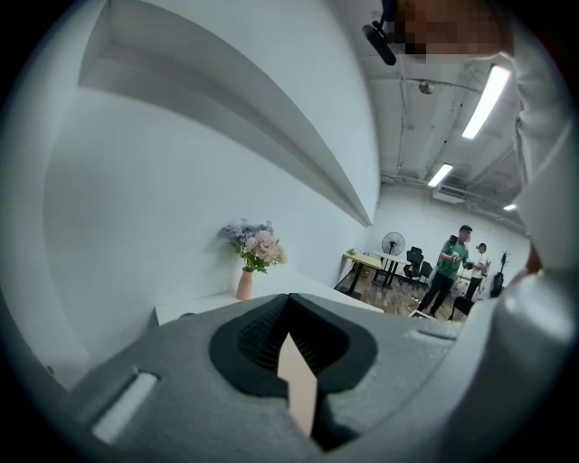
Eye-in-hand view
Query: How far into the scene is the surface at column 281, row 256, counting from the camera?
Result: 46.5 cm
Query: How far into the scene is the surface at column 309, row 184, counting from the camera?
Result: 83.6 cm
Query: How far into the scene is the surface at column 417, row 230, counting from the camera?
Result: 342.9 cm
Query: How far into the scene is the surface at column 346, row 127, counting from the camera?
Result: 72.7 cm
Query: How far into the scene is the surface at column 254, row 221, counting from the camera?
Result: 56.0 cm
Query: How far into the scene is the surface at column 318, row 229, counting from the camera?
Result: 109.6 cm
